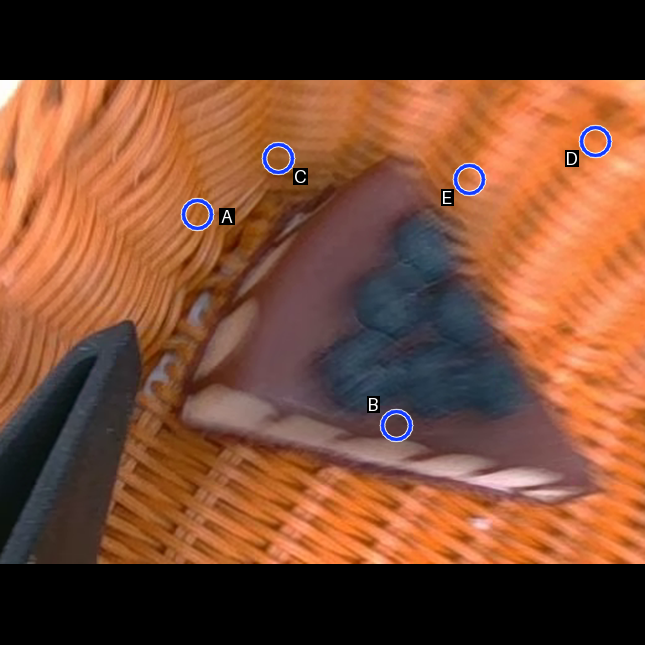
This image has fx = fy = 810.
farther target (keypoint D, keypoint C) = keypoint C
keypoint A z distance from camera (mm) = 195
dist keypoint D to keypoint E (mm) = 33
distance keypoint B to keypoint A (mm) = 70
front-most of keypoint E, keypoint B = keypoint B
